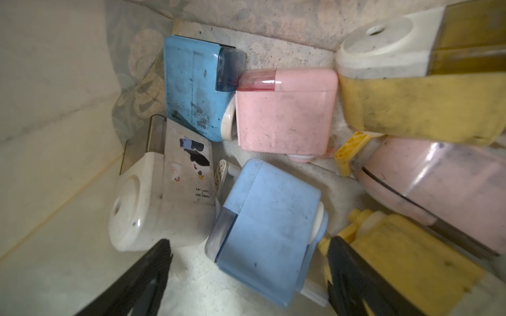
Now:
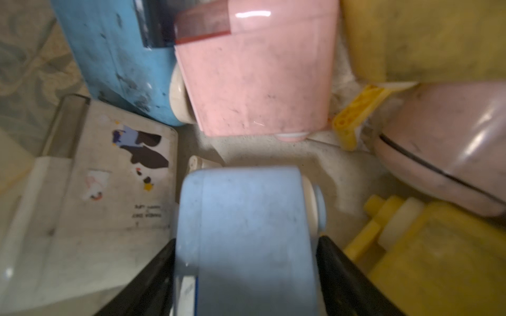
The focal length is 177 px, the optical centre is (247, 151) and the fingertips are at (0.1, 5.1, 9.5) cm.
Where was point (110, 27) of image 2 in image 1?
[197, 76]
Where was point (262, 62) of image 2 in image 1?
[290, 109]
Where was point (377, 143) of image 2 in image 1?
[360, 172]
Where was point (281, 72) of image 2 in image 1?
[301, 116]
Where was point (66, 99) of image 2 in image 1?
[154, 117]
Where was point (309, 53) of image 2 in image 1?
[319, 109]
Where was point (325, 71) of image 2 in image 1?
[328, 120]
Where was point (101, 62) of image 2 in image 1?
[184, 94]
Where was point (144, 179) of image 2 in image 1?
[198, 172]
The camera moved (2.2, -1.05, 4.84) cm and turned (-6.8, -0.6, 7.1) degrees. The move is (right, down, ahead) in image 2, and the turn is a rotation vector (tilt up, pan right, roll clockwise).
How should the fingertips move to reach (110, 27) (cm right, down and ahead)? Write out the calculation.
Same point in image 1: (197, 76)
Lens distortion: small
Corrected for the turn = (197, 76) rotated by (6.8, 0.6, -7.1) degrees = (185, 57)
Parallax in x = 185 - 110 = 75 px
Pixels from centre = 185 - 247 = -62 px
Depth = (focal length · move right - pixels from centre · move ahead) / parallax = (177 · 2.2 - (-62) · 4.84) / 75 = (389.4 - (-300.08)) / 75 = 689.48 / 75 = 9.2 cm
Right of the camera ≈ -7.1 cm
Down from the camera ≈ -6.0 cm
Offset = (right, down, depth) - fingertips = (-7.1, -6.0, 9.2) - (0.1, 5.1, 9.5) = (-7.2, -11.1, -0.3) cm
Would the fingertips close on that exact spot? no
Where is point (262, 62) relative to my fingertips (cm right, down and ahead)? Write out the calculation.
Same point in image 1: (290, 109)
Lens distortion: small
Corrected for the turn = (290, 109) rotated by (6.8, 0.6, -7.1) degrees = (287, 81)
Parallax in x = 287 - 262 = 25 px
Pixels from centre = 287 - 247 = 40 px
Depth = (focal length · move right - pixels from centre · move ahead) / parallax = (177 · 2.2 - 40 · 4.84) / 25 = (389.4 - 193.6) / 25 = 195.8 / 25 = 7.8 cm
Right of the camera ≈ 0.7 cm
Down from the camera ≈ -3.7 cm
Offset = (right, down, depth) - fingertips = (0.7, -3.7, 7.8) - (0.1, 5.1, 9.5) = (0.6, -8.8, -1.7) cm
Would the fingertips close on that exact spot? no
